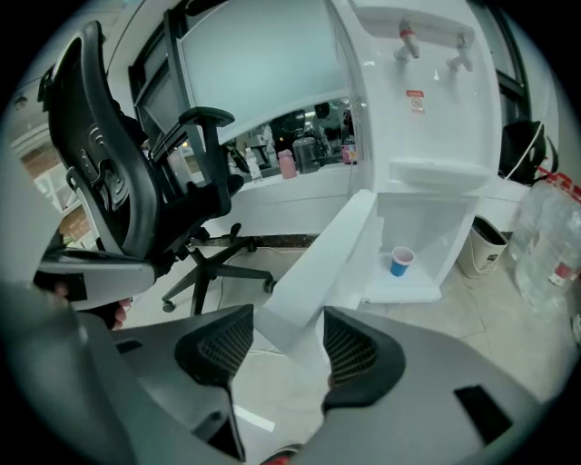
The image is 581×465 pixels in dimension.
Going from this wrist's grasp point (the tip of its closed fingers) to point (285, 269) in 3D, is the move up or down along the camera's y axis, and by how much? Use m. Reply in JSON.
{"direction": "down", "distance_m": 0.113}

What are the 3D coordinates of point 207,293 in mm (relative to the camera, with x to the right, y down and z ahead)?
(-451, 311, 633)

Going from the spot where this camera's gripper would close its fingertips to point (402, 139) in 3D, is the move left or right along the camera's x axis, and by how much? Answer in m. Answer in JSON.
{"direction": "right", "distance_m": 0.198}

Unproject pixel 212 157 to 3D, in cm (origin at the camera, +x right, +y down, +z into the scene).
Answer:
(-23.1, -22.9, 33.7)

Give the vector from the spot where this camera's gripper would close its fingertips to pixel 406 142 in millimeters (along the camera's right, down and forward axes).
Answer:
(206, -216, 61)

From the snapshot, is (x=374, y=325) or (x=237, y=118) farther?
(x=237, y=118)

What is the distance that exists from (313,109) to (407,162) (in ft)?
2.611

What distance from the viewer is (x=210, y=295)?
62.1 centimetres

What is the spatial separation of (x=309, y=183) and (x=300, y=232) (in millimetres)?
254

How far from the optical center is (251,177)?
0.949 meters

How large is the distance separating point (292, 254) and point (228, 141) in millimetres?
958

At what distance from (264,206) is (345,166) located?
435mm

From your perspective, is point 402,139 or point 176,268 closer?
point 402,139

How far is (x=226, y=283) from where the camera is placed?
665 millimetres

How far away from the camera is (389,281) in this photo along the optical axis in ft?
1.258

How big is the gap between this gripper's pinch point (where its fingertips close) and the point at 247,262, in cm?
73.4

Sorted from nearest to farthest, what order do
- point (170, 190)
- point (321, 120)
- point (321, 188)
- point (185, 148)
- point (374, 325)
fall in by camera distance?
point (374, 325) < point (321, 188) < point (321, 120) < point (185, 148) < point (170, 190)

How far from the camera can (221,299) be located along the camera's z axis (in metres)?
0.588

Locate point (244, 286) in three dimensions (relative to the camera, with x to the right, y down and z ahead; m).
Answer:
(-0.228, 0.247, 0.623)

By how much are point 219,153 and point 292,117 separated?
655 mm

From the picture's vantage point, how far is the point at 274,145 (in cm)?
87.9

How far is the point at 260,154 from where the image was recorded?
3.174 feet

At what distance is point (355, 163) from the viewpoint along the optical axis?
1.774 ft

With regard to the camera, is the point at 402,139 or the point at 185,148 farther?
the point at 185,148

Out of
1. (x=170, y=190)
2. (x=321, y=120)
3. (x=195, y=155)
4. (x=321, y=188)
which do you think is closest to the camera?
(x=321, y=188)

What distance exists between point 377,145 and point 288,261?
0.615 m

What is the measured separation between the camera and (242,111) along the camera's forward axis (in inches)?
27.54
